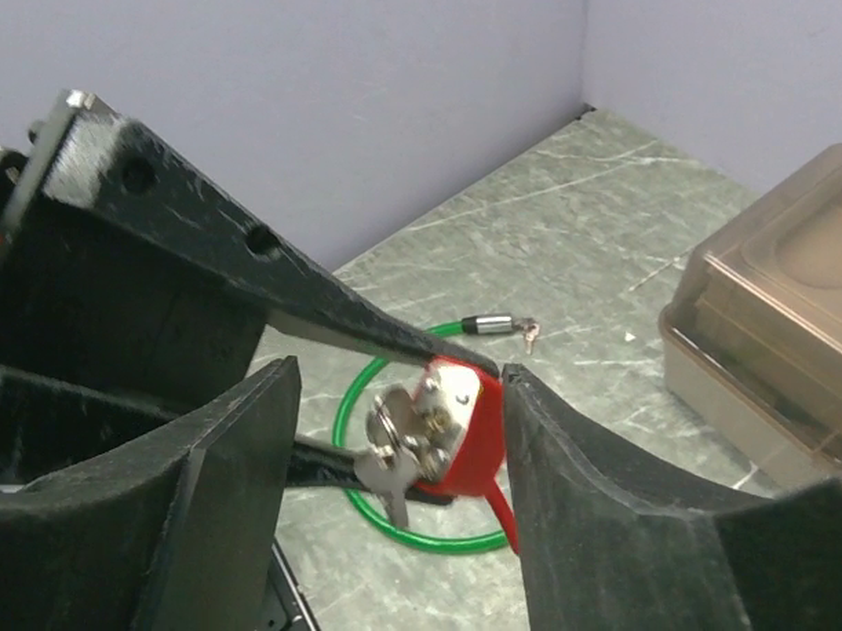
- Q: lateral offset of the key @ column 385, row 466 from the end effector's fingertips. Measure in centimeters.
- Left by 0.3 cm
- After going 26 cm forward, am I still short of the brown translucent toolbox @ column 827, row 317? True or false?
- False
- What's the distance from my viewpoint to the key @ column 385, row 466? Measure in centimeters.
- 15.4 cm
- How should I move, left or right, to get my gripper in line with the brown translucent toolbox?
- Right
